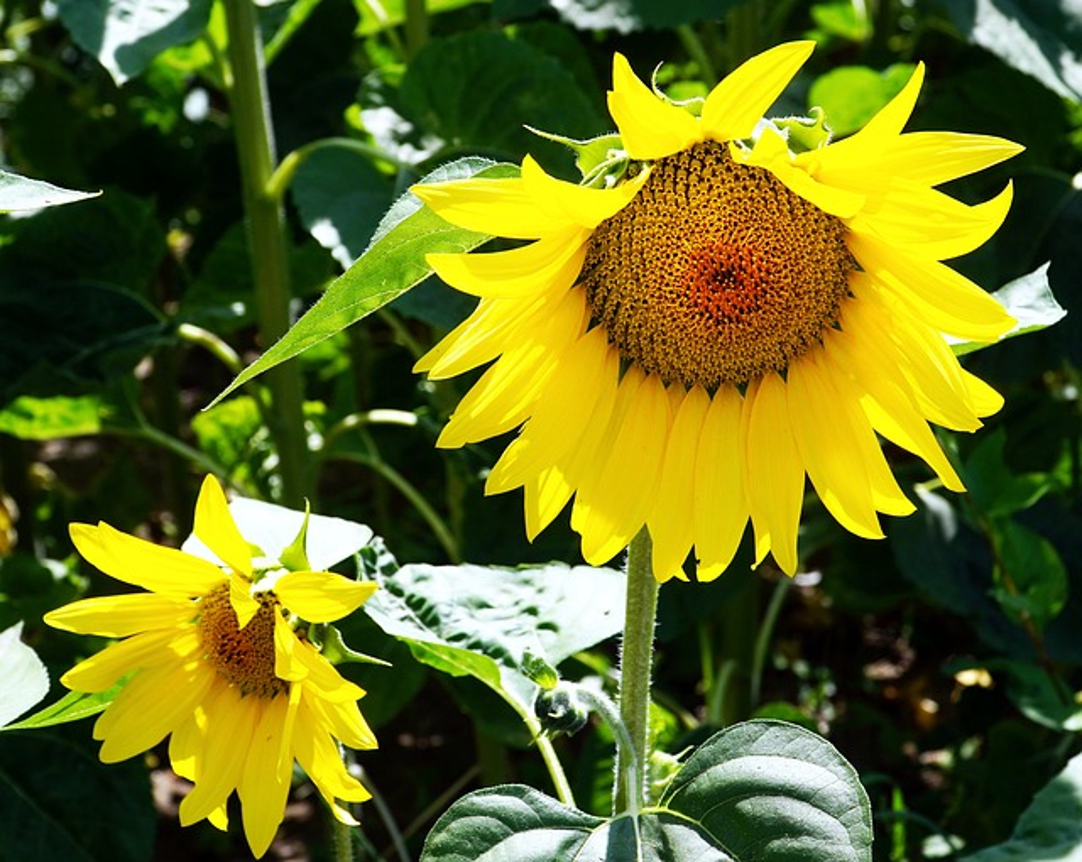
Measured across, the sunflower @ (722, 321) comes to 206 mm.
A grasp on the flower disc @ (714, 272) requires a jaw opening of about 96 mm.
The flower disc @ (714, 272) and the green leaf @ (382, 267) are 119 mm apart.
